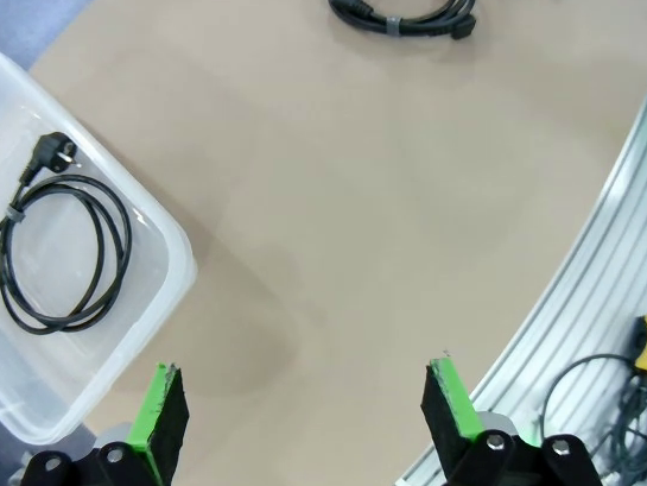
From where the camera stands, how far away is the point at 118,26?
407mm

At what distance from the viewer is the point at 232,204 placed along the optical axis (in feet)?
1.261

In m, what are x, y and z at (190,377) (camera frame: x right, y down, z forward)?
(-0.120, 0.121, 0.365)

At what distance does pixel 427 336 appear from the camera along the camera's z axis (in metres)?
0.374

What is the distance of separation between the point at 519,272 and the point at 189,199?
0.319 m

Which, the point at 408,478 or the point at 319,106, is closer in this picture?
the point at 319,106

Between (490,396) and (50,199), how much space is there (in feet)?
1.876

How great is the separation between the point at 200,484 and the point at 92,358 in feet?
0.520

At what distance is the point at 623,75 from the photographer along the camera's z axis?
0.415 metres

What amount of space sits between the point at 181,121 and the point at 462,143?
273 millimetres

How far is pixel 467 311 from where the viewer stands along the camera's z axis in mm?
378

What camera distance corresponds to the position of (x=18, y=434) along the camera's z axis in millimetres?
235

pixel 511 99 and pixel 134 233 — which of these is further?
pixel 511 99

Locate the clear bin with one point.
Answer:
(178, 254)

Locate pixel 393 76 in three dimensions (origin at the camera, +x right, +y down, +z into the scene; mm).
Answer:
(70, -165, 403)

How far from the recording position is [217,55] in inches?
15.85

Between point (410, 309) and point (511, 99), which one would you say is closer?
point (410, 309)

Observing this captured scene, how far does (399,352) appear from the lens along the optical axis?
37.2 cm
